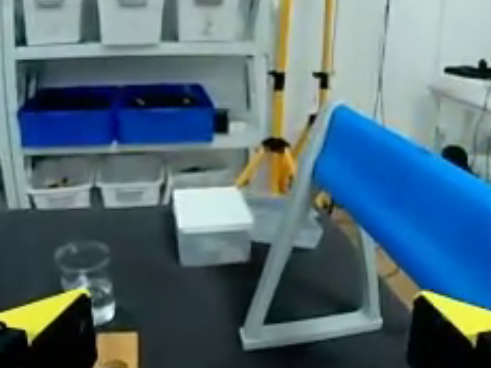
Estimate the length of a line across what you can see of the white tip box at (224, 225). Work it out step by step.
True span ≈ 10.8 cm
Endpoints: (176, 228), (254, 224)
Span in the image = √((254 − 176)² + (228 − 224)²) = 78 px
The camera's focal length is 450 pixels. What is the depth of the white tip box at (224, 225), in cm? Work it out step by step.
Depth = focal length × true span / span in the image = 450 × 10.8 / 78 = 62.3 cm
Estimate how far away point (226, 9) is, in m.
1.811
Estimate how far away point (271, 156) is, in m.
1.944
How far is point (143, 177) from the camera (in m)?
2.171
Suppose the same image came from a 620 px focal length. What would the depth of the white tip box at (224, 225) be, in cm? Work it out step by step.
Depth = focal length × true span / span in the image = 620 × 10.8 / 78 = 85.8 cm
